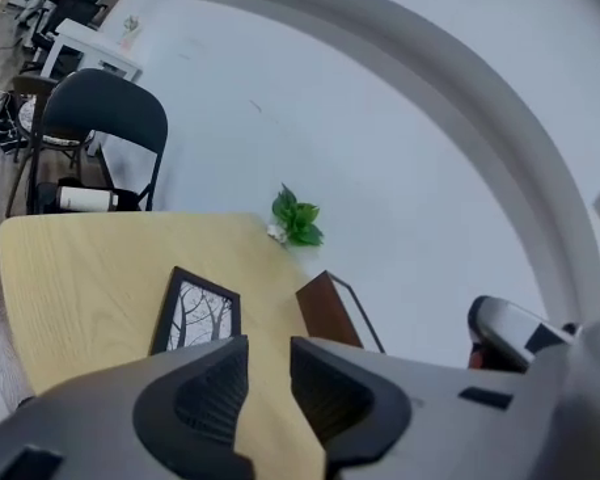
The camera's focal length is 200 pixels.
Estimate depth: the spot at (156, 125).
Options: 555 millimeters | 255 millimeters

555 millimeters

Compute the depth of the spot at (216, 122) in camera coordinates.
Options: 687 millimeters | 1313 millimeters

687 millimeters

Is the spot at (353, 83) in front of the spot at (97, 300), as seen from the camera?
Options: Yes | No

No

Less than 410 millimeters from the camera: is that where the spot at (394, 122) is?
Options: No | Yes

No

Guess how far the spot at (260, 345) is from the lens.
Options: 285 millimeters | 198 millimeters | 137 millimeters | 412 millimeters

285 millimeters

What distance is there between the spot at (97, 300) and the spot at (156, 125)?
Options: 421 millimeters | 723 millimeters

723 millimeters

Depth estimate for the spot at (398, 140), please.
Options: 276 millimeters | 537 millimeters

537 millimeters

